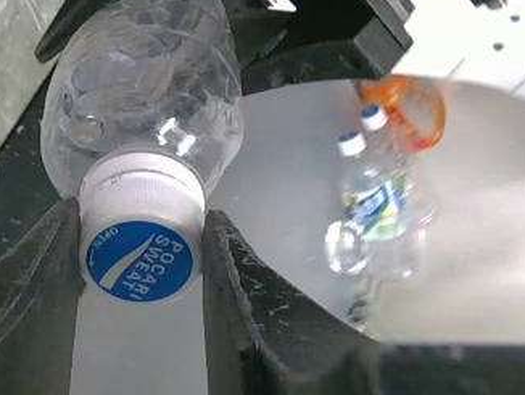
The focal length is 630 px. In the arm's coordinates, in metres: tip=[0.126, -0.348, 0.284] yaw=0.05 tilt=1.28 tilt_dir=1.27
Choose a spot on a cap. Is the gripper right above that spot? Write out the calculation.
Cap: pixel (144, 199)
Where the gripper would land: (146, 217)
Offset right in the picture ~ -0.011 m
Offset up in the picture ~ 0.003 m
Picture right, in the arm's axes = (cos(yaw), sin(yaw)) = (cos(0.05), sin(0.05)) = (0.999, 0.050)
Picture up, in the arm's axes = (-sin(yaw), cos(yaw)) = (-0.050, 0.999)
Move = offset right * picture right + offset up * picture up = -0.011 * (0.999, 0.050) + 0.003 * (-0.050, 0.999) = (-0.011, 0.002) m
New position = tip + move = (0.126, -0.348) + (-0.011, 0.002) = (0.115, -0.346) m
Distance to move = sqrt((-0.011)**2 + 0.002**2) = 0.011 m
Lined up (within 0.02 m)? 0.011 < 0.02, so yes
